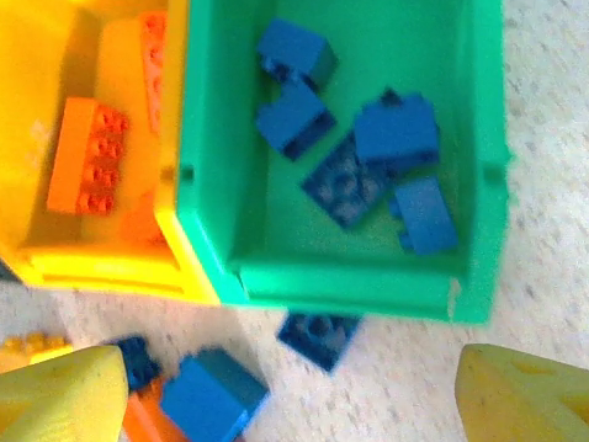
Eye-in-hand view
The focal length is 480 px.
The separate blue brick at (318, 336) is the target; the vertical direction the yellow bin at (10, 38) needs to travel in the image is down.
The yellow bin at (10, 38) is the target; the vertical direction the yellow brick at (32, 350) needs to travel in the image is up.
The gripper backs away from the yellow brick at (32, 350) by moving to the right.
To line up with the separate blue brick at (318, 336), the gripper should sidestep right.
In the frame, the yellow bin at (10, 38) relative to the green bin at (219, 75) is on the left.
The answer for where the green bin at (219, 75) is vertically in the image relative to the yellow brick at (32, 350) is up.
